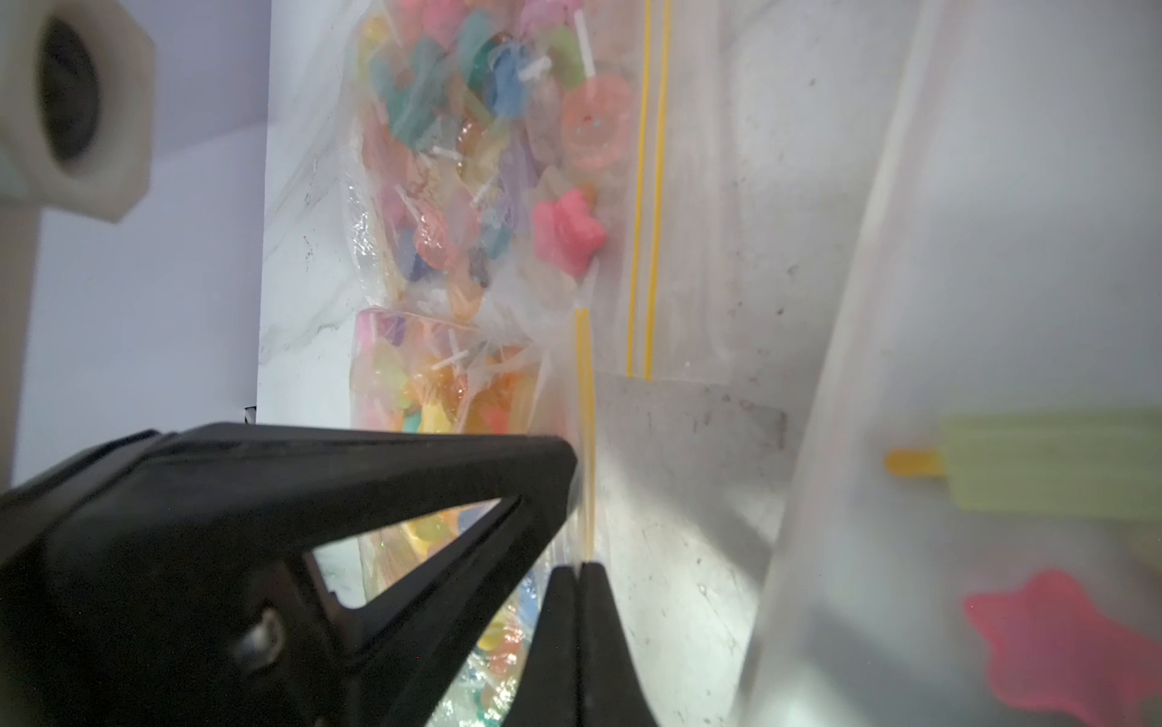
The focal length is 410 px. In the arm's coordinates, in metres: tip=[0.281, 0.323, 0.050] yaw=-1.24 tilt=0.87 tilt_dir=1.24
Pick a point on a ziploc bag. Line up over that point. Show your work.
Ziploc bag: pixel (437, 380)
Spot straight below the gripper: (650, 543)
Gap right in the picture ≈ -0.097 m
Gap up in the picture ≈ 0.042 m
Picture right, in the arm's axes = (cos(yaw), sin(yaw)) = (cos(-1.24), sin(-1.24)) = (0.325, -0.946)
Picture up, in the arm's axes = (-sin(yaw), cos(yaw)) = (0.946, 0.325)
Move = gap right × picture right + gap up × picture up = -0.097 × (0.325, -0.946) + 0.042 × (0.946, 0.325) = (0.008, 0.105) m
New position = tip + move = (0.281, 0.323) + (0.008, 0.105) = (0.289, 0.428) m
Distance to move = √(0.008² + 0.105²) = 0.105 m
Lined up to begin with (within 0.02 m)? 0.105 ≥ 0.02, so no
